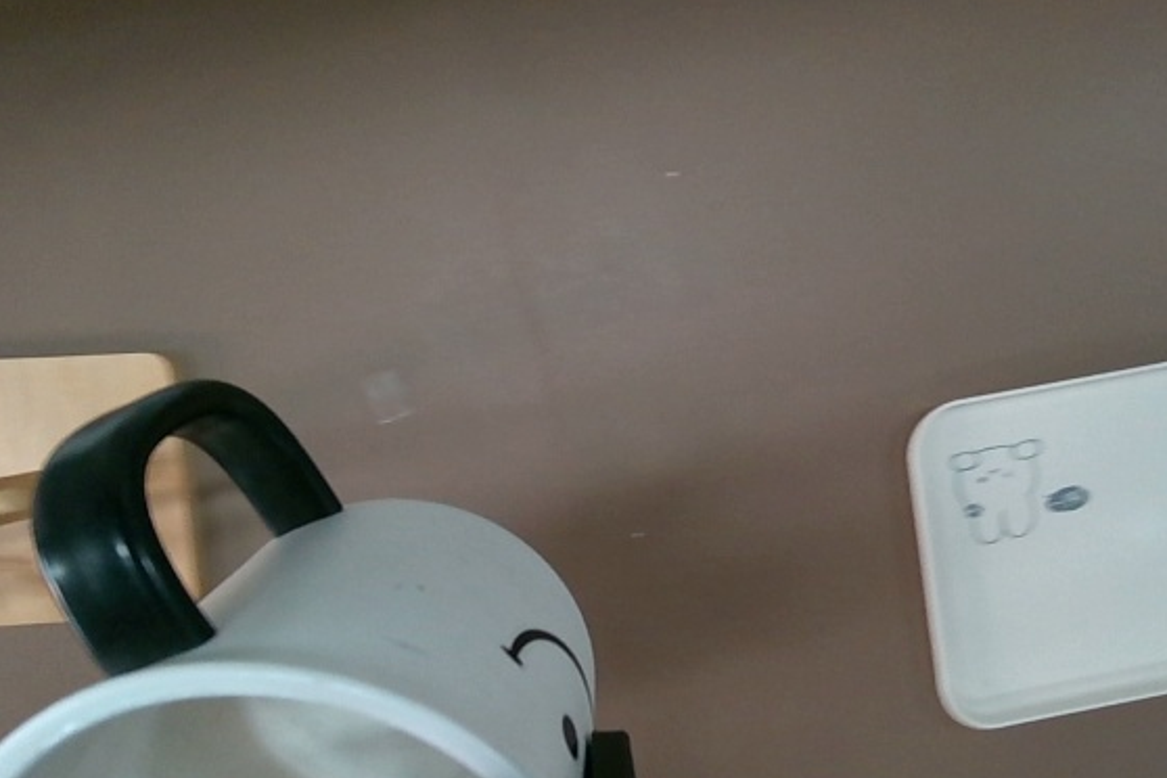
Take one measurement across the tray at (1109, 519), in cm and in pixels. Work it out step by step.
Actual size: about 21.9 cm
Edge pixels: (1094, 377), (1153, 694)
Size in pixels = sqrt((1153 - 1094)^2 + (694 - 377)^2) = 322 px
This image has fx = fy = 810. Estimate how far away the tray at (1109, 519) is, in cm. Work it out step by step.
Distance from the camera = focal length * actual size / size in pixels = 810 * 21.9 / 322 = 55.1 cm
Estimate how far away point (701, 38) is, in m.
0.478
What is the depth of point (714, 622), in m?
0.522
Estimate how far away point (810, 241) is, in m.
0.496
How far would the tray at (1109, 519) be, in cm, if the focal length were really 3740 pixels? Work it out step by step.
Distance from the camera = focal length * actual size / size in pixels = 3740 * 21.9 / 322 = 254.4 cm
